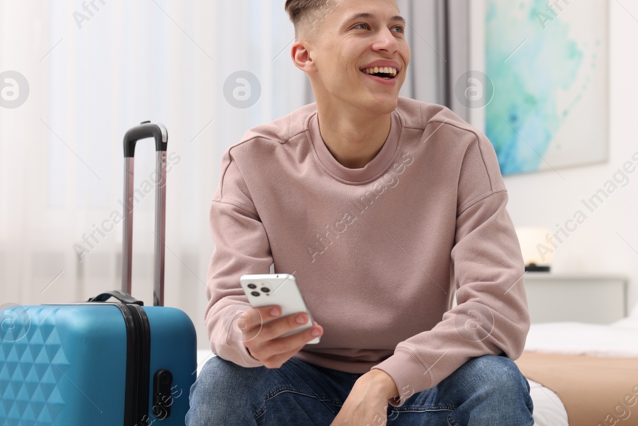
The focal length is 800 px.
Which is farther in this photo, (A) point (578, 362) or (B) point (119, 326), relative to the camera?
(A) point (578, 362)

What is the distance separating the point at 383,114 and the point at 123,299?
22.8 inches

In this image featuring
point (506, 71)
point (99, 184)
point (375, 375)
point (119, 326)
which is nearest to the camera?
point (375, 375)

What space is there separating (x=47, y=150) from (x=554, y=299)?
210 centimetres

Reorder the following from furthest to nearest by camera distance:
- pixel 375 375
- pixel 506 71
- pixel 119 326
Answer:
1. pixel 506 71
2. pixel 119 326
3. pixel 375 375

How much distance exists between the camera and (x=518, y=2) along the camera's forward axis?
377 centimetres

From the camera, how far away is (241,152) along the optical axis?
1.43 meters

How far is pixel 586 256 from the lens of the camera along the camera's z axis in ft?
11.4

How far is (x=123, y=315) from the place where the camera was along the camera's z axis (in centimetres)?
139

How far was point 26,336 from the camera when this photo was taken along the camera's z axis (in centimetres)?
146

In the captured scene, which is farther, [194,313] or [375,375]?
[194,313]

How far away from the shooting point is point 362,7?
1398mm

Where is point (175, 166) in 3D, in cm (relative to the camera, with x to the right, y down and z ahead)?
(-60, -20, 340)

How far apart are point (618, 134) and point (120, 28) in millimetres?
2101

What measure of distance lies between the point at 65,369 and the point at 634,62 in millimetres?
2693

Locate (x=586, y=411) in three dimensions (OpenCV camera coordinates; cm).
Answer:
(50, 38, 150)

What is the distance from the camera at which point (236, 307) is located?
1.22m

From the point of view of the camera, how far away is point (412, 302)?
1316 mm

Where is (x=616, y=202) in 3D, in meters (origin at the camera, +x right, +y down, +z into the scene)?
(1.25, -0.04, 3.33)

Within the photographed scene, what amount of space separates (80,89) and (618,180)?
2.23 metres

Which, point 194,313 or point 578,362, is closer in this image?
point 578,362

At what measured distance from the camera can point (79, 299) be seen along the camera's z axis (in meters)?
3.19

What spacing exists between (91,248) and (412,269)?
2129 mm
